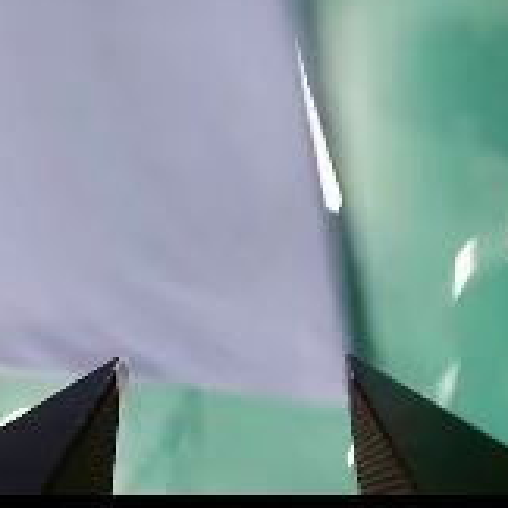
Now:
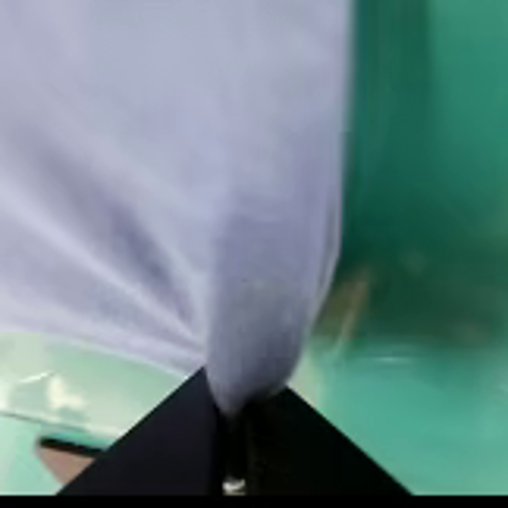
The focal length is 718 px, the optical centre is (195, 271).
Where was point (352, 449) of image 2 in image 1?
on the gripper
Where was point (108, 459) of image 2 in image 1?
on the gripper
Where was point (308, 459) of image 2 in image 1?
on the gripper
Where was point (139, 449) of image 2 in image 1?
on the gripper
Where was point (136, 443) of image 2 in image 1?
on the gripper
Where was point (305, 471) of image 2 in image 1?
on the gripper
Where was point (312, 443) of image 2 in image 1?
on the gripper
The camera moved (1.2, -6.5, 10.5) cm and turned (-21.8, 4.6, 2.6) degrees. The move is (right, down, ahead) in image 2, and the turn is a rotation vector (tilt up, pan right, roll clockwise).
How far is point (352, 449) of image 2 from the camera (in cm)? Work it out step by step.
Match in image 1: it moves with the camera, so can't triangulate
Depth by eye ~ 11.6 cm
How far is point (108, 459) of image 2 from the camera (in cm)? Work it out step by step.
Match in image 1: it moves with the camera, so can't triangulate
Depth by eye ~ 11.5 cm
